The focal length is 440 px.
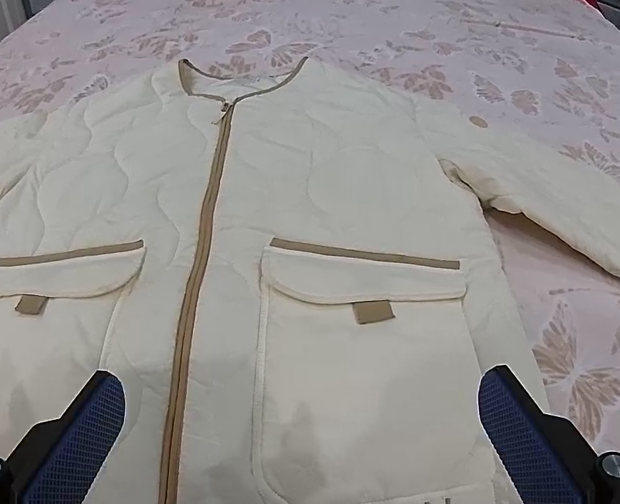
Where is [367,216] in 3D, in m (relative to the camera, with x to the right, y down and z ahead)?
(0.052, -0.032, 0.399)

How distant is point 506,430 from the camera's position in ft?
0.304

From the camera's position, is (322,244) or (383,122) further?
(383,122)

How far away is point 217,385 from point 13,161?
379 millimetres

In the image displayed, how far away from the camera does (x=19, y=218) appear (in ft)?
1.260

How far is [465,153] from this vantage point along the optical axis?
442mm

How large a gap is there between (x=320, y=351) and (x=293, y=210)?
0.148m

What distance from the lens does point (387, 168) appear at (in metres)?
0.441

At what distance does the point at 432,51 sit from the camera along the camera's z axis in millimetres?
706

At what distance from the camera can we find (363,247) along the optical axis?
37.4 cm

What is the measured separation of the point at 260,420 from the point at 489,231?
0.270 m

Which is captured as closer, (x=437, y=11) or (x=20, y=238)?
(x=20, y=238)

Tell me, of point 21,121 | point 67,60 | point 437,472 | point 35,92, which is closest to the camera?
point 437,472

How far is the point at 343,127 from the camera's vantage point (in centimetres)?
48.8

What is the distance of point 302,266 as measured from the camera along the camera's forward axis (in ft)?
1.173

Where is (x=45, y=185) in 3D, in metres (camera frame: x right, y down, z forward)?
(-0.287, -0.072, 0.415)

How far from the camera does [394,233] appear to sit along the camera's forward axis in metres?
0.385

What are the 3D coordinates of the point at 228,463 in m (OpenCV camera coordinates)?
(-0.050, 0.131, 0.249)

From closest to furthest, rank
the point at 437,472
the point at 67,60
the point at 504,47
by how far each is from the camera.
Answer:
1. the point at 437,472
2. the point at 67,60
3. the point at 504,47

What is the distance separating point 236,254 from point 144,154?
18.4 cm

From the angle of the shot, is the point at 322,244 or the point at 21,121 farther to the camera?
the point at 21,121

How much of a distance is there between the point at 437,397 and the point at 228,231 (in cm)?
22.4

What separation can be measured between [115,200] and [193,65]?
0.341m
